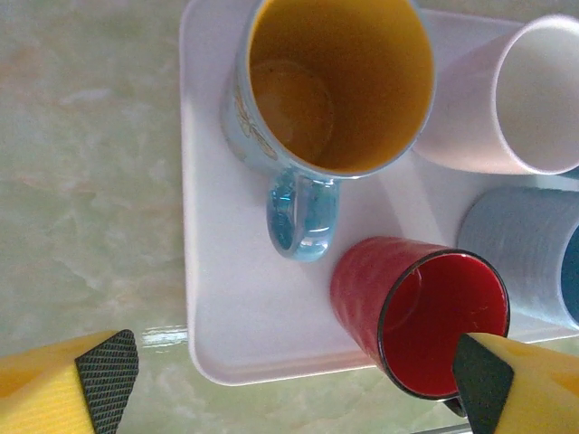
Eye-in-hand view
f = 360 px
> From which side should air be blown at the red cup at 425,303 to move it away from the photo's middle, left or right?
Left.
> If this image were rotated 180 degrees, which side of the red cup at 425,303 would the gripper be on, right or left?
Right.
